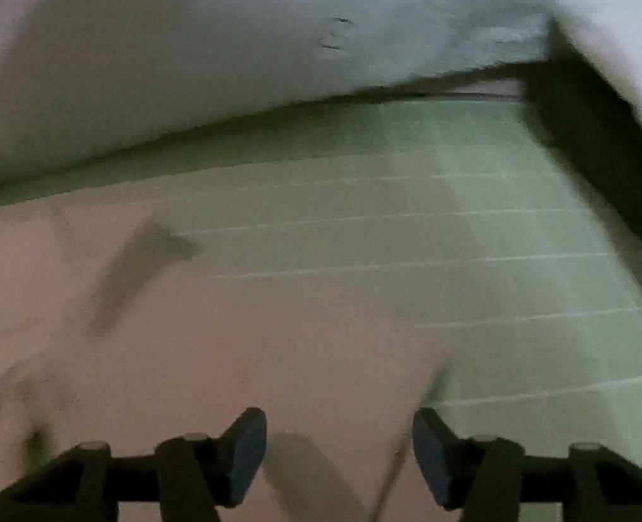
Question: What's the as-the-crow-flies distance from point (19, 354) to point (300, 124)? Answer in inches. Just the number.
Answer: 11.9

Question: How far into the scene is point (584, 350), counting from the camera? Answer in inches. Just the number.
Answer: 8.2

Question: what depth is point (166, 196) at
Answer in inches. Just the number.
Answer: 13.5

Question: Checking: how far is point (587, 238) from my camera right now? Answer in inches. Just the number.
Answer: 10.6

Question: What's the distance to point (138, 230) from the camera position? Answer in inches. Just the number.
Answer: 12.1

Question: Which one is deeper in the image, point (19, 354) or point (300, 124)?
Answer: point (300, 124)

